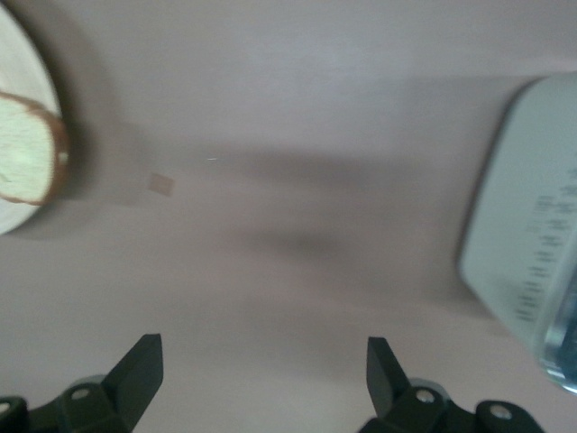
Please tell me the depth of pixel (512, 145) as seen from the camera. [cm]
34.3
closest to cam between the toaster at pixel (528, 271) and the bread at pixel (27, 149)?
toaster
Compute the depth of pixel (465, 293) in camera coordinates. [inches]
17.3
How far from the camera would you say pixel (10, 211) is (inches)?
17.0
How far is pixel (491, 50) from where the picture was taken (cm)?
35.6
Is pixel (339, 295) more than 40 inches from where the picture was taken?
No.
